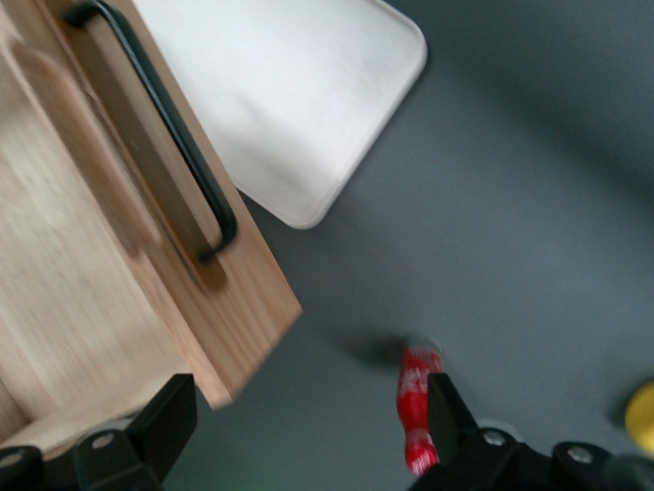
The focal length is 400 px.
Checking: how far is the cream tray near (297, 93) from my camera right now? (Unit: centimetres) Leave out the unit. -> 46.6
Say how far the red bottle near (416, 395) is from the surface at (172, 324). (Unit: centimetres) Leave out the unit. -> 27.5
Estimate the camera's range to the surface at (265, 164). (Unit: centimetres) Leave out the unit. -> 49.4
